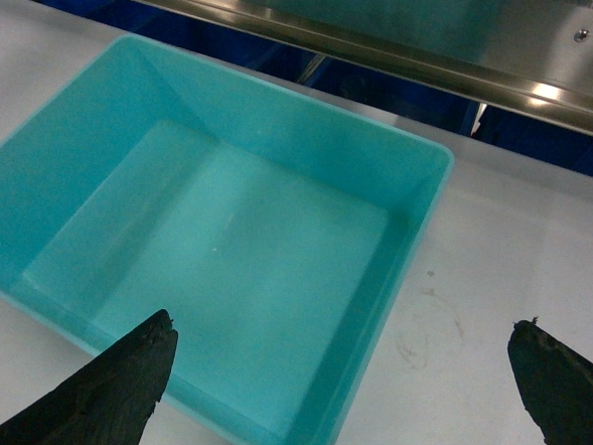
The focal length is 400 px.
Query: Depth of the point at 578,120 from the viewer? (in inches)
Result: Roughly 13.4 in from the viewpoint.
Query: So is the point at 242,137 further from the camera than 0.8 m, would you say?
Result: nope
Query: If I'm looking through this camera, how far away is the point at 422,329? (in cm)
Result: The depth is 33.1 cm.
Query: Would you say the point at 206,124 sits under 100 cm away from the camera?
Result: yep
